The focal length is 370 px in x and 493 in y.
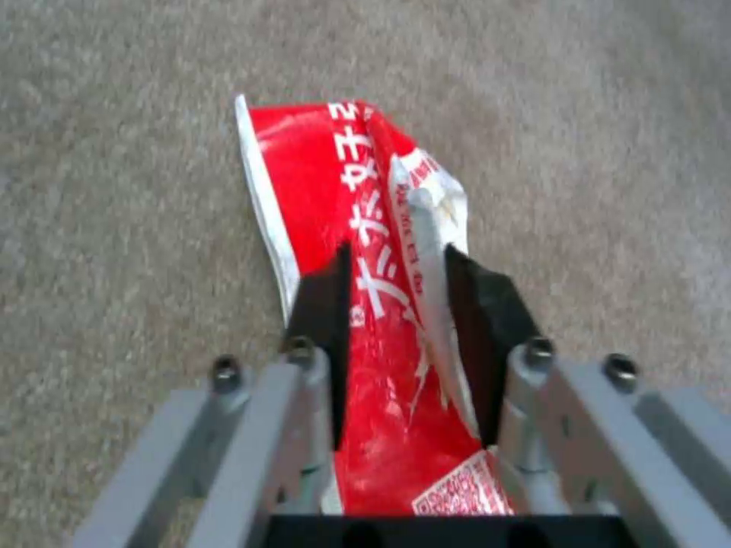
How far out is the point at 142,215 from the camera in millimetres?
140

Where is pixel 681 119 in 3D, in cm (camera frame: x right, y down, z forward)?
(28.9, -10.8, 33.6)

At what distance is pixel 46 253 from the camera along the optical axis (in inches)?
4.97

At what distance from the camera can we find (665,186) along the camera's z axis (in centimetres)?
30.2

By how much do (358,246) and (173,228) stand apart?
72mm

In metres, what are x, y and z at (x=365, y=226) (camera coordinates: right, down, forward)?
(0.000, -0.015, 0.148)

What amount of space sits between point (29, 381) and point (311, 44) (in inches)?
6.08

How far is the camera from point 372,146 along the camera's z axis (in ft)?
0.519

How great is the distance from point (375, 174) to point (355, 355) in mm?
57

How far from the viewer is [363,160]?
6.16 inches

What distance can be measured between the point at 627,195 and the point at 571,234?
76 millimetres

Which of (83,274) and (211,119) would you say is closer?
(83,274)

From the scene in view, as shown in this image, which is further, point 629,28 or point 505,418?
point 629,28

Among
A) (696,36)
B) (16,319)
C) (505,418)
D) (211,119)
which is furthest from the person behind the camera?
(696,36)

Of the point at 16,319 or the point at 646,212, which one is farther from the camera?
the point at 646,212

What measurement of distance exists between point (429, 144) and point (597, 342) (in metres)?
0.144

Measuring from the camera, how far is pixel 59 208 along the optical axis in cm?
13.0

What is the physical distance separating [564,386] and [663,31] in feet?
1.367

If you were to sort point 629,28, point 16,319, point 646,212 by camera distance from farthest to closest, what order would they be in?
point 629,28 → point 646,212 → point 16,319

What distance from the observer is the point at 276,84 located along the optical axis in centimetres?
17.4

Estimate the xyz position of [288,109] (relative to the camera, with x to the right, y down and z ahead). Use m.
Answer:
(-0.034, -0.055, 0.163)

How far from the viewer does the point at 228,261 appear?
0.493 ft

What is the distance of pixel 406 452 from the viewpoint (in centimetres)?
14.0
